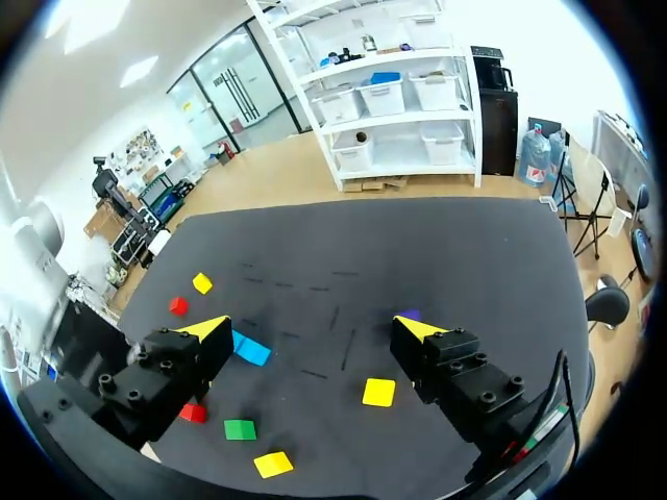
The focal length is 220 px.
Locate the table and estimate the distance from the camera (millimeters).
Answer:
(313, 330), 298 millimeters

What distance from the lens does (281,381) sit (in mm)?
257

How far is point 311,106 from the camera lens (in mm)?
1358

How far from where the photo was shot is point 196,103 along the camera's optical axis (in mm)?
3129

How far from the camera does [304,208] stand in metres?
0.504

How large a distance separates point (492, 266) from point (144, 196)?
4.686m

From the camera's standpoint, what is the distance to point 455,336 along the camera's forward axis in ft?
0.228

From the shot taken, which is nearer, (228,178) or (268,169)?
(268,169)

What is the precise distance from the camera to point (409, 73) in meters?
1.137

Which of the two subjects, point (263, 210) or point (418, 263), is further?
point (263, 210)

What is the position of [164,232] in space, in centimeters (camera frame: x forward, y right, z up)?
(235.3, -202.7, 13.4)

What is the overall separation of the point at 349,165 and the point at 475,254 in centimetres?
144.3

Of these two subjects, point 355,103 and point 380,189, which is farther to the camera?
point 380,189

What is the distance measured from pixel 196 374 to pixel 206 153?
515.8cm

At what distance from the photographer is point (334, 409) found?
210 millimetres

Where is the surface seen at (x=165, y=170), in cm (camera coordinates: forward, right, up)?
(340.8, -306.3, 144.4)

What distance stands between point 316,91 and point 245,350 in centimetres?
192.0

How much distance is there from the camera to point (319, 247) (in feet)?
1.328
